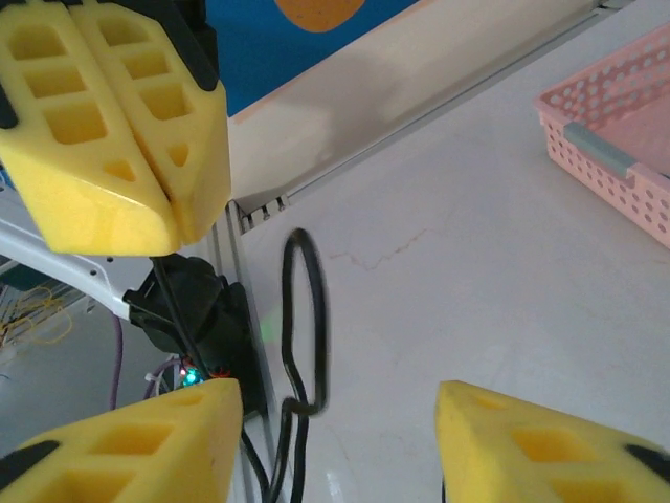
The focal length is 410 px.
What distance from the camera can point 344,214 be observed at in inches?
22.63

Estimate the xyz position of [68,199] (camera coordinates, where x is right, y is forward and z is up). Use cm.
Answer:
(-5.6, 8.6, 1.1)

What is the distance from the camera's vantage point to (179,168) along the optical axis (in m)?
0.09

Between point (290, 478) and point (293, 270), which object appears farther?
point (293, 270)

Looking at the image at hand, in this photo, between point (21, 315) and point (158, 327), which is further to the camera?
point (21, 315)

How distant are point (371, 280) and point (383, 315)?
0.174ft

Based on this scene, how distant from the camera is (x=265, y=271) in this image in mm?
570

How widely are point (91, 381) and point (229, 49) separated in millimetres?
512

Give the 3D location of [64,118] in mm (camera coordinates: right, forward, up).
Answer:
(-57, 87, 28)

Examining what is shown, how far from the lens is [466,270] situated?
1.409 feet

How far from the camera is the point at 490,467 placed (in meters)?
0.06

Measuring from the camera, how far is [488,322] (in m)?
0.38

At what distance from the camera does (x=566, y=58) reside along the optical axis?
0.58 m

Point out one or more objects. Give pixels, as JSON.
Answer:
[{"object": "black cable", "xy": [303, 314]}, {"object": "pink basket", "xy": [618, 136]}]

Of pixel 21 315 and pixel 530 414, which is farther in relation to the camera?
pixel 21 315

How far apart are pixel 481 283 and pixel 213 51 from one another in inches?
13.31

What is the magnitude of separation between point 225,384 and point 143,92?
7.0 centimetres

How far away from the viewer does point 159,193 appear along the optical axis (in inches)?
3.43
